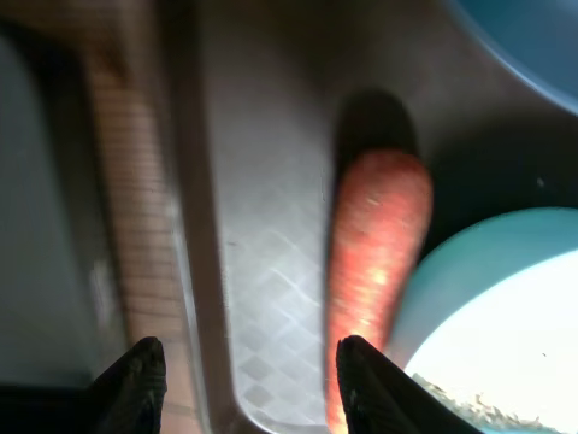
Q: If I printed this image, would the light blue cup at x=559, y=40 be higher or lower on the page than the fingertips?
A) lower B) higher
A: B
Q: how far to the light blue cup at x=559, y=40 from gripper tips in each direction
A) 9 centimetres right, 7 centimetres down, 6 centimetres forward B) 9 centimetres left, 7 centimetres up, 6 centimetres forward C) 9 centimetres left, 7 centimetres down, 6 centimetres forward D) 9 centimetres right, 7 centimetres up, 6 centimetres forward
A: D
